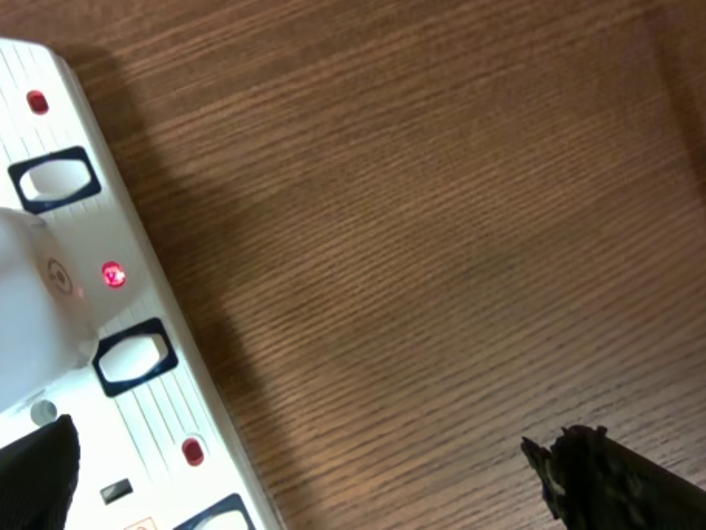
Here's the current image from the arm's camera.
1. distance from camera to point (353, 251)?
16.4 centimeters
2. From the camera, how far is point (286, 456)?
15.8 centimeters
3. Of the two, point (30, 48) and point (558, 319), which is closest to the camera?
point (30, 48)
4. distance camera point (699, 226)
17.6 centimeters
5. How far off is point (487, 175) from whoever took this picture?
17.0 centimeters
